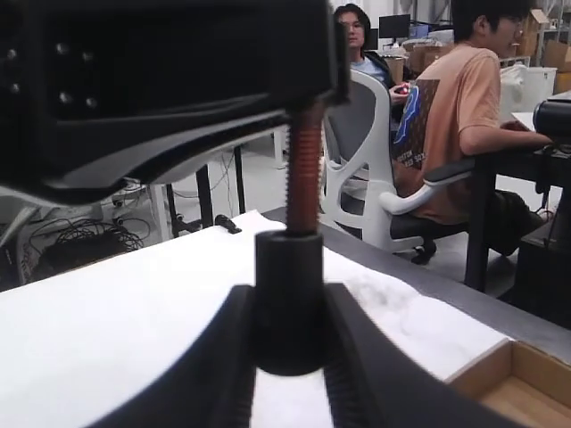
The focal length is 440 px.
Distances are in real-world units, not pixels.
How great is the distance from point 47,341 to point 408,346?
441 mm

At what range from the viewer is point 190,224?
2522mm

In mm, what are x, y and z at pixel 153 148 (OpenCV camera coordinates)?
(-33, -12, 109)

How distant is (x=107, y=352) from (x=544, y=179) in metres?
1.173

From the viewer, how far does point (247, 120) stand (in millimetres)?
108

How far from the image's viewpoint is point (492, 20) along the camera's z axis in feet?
4.877

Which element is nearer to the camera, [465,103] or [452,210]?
[465,103]

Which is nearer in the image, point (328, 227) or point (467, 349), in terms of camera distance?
point (467, 349)

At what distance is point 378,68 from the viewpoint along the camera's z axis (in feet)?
7.359

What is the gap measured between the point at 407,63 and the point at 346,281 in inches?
124.42

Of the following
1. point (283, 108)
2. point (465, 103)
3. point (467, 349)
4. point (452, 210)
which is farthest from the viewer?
point (452, 210)

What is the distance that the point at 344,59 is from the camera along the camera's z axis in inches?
4.27

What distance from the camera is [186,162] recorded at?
0.443ft

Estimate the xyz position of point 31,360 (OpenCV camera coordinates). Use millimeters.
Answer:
(-299, 195, 518)

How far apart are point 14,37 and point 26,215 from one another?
2190 millimetres

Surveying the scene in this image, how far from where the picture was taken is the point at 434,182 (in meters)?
1.412

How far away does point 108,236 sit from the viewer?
2138 mm

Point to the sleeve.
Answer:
(287, 308)
